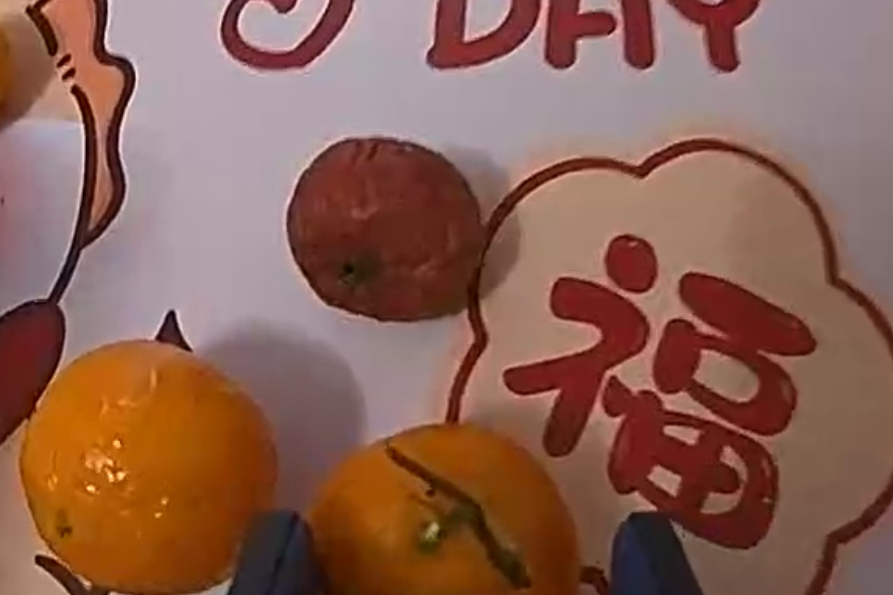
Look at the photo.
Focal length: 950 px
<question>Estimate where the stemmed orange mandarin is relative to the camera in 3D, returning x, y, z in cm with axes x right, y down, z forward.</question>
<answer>(-0.2, 3.3, 11.6)</answer>
